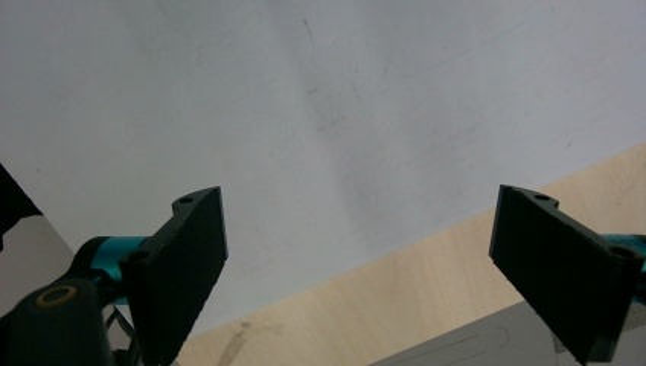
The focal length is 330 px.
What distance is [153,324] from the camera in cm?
6.4

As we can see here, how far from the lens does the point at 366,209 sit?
0.260 metres

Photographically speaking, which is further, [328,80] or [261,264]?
[261,264]

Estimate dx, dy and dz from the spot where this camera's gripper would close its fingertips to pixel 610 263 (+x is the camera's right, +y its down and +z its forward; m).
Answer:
(0.045, 0.009, -0.050)

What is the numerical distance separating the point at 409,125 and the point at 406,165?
0.098 ft

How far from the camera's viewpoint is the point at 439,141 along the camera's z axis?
0.248 meters

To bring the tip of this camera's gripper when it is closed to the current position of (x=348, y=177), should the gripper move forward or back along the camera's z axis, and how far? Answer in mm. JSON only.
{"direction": "forward", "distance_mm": 139}

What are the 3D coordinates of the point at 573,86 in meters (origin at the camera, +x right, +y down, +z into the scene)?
(0.185, -0.071, 0.242)

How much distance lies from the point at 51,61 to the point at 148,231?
0.131 meters

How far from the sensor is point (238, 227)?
0.848 feet

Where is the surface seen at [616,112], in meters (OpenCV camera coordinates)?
(0.222, -0.053, 0.249)

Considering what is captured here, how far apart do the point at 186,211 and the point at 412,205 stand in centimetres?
20.7

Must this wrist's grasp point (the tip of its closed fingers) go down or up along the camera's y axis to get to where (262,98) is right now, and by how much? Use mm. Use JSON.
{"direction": "up", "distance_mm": 65}

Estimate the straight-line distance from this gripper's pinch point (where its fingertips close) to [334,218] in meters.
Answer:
0.150

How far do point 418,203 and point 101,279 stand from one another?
0.227m

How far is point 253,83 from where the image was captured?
0.750 ft

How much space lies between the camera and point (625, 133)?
0.834 ft

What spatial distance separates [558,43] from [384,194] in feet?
0.532

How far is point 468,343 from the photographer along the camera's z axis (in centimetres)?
116.4

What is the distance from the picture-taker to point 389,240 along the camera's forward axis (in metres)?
0.269

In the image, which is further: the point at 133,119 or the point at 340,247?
the point at 340,247

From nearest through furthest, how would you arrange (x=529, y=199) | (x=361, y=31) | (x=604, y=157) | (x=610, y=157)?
1. (x=529, y=199)
2. (x=361, y=31)
3. (x=604, y=157)
4. (x=610, y=157)

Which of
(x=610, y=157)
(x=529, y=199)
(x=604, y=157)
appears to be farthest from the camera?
(x=610, y=157)

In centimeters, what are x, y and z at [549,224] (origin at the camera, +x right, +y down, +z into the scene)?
(5.4, 1.0, 7.8)

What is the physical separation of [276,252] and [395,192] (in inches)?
4.15

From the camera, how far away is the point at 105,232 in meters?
0.253

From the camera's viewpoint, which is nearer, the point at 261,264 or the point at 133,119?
the point at 133,119
